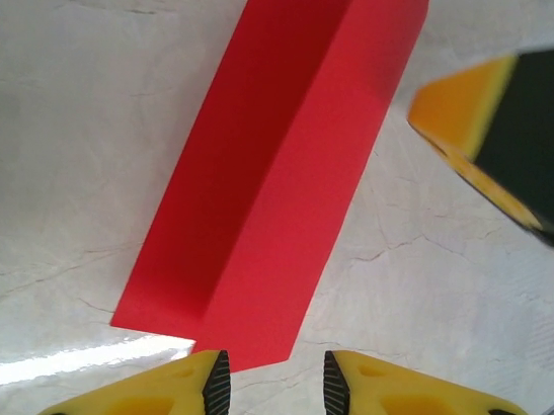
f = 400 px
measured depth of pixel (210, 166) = 6.1 inches
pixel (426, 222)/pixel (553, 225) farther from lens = pixel (426, 222)
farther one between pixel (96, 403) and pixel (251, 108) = pixel (251, 108)
